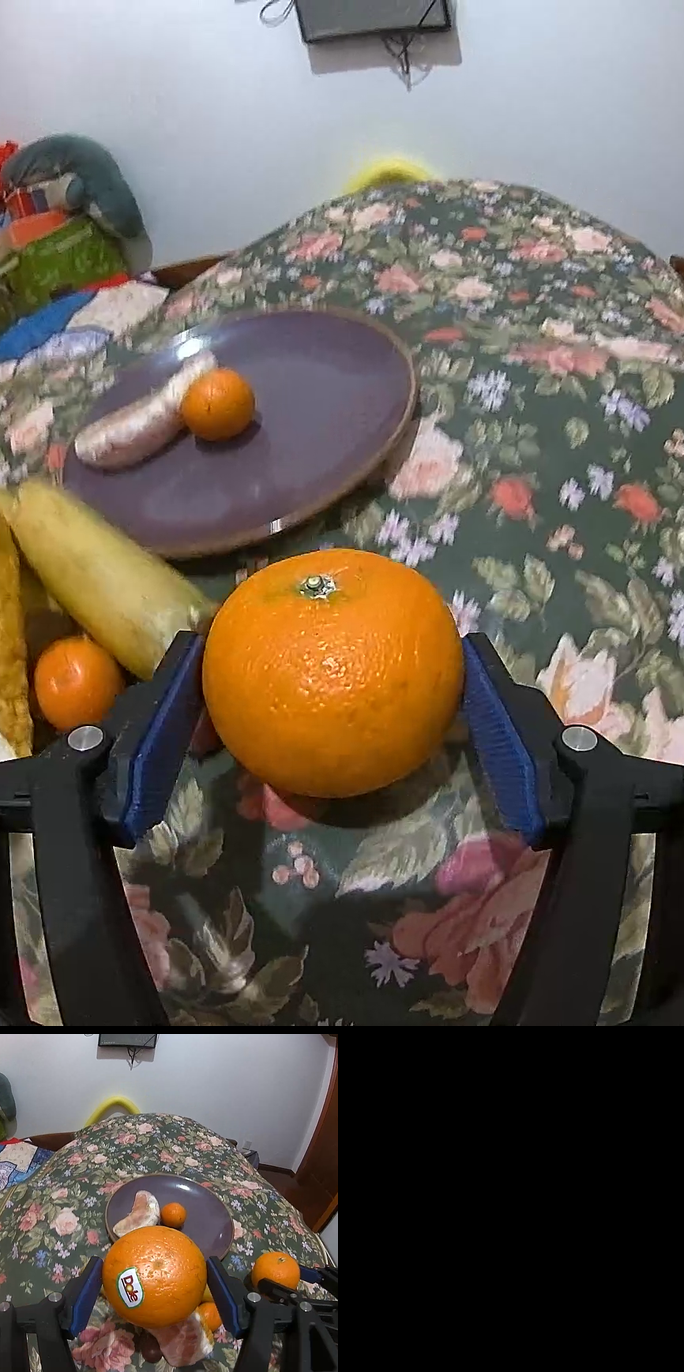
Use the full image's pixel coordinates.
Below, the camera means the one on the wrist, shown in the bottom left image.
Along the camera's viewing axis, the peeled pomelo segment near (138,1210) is 275 millimetres out.
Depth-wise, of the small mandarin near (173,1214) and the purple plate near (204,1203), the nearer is the small mandarin.
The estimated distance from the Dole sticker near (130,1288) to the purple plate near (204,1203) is 257 millimetres.
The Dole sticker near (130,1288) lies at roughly 88 millimetres from the camera.
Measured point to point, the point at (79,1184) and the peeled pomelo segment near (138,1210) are 129 millimetres apart.
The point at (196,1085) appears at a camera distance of 1298 millimetres.
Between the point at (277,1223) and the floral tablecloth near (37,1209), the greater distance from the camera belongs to the point at (277,1223).
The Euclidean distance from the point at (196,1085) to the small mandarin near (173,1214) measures 1424 millimetres.
